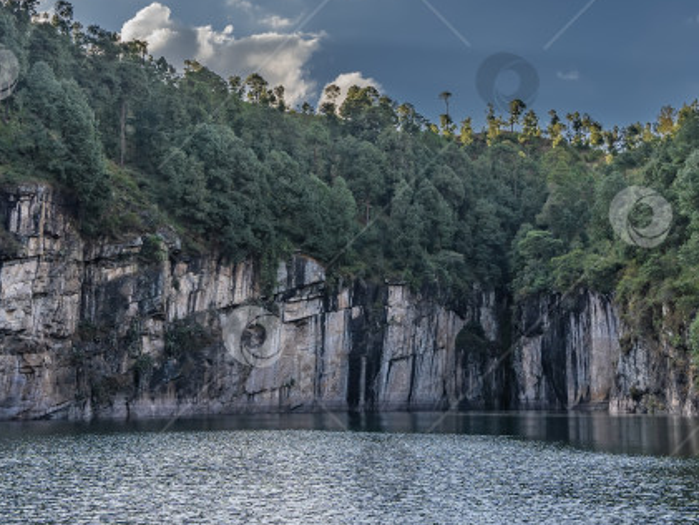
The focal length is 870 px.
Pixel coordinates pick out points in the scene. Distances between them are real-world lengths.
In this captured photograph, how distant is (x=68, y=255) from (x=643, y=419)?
45.1m

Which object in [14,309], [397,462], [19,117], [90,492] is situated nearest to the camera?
[90,492]

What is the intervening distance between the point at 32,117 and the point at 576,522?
6064 centimetres

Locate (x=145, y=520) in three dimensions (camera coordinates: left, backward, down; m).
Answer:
(5.61, -24.16, 7.07)

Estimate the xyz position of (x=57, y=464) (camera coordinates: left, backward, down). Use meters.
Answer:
(11.93, -35.87, 8.21)

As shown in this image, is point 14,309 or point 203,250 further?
point 203,250

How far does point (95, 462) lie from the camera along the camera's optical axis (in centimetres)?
3675

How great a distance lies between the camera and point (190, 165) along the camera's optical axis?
76.7m

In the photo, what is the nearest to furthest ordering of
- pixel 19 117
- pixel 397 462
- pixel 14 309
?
pixel 397 462
pixel 14 309
pixel 19 117

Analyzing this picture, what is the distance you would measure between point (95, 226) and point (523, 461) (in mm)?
39893

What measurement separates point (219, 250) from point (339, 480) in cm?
4592

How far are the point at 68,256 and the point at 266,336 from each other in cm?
2017

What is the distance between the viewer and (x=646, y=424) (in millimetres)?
61112

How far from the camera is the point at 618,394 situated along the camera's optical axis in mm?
80342

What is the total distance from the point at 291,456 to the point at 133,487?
11455 millimetres

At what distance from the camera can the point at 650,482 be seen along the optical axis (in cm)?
3089

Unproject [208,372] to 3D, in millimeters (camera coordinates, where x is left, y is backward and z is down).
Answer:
(11837, -73388, 9215)

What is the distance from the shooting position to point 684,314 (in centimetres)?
6513

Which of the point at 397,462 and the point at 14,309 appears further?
the point at 14,309

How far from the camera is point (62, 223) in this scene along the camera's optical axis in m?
63.6

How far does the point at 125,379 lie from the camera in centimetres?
6837

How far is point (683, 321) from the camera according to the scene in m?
66.4

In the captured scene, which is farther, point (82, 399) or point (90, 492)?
point (82, 399)
